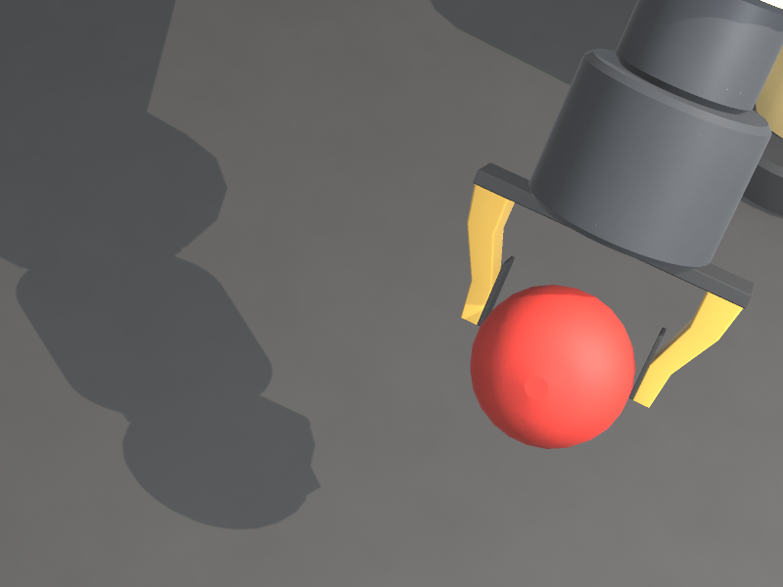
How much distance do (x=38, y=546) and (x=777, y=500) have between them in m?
0.372

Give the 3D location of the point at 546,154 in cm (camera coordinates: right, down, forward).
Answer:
(6.0, -5.4, 57.9)

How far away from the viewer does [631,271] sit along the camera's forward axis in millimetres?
877

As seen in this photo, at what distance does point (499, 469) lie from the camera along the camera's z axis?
0.772 metres

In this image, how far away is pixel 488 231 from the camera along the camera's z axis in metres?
0.600

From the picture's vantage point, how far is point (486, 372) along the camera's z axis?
0.592 meters

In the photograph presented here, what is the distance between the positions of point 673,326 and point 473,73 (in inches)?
9.10

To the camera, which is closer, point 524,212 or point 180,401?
point 180,401

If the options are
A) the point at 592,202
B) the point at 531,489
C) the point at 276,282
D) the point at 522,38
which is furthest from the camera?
the point at 522,38

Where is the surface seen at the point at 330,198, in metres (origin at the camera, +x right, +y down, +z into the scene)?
(-0.036, -0.056, 0.889)

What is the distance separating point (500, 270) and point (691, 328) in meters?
0.078

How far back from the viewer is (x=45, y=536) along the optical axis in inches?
28.20

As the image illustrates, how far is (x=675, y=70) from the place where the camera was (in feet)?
1.792

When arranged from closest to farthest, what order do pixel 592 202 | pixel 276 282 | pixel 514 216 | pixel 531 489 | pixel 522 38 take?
1. pixel 592 202
2. pixel 531 489
3. pixel 276 282
4. pixel 514 216
5. pixel 522 38

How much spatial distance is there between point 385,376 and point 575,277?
0.450ft

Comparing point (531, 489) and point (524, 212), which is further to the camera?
point (524, 212)

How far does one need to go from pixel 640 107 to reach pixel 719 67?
1.27 inches

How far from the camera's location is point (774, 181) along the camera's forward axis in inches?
35.59

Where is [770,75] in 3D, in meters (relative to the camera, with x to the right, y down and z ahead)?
(0.229, -0.131, 0.910)

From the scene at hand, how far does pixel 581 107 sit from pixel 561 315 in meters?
0.081

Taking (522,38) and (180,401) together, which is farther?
(522,38)

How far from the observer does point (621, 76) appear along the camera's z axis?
0.549 meters

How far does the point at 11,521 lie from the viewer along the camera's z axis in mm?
719
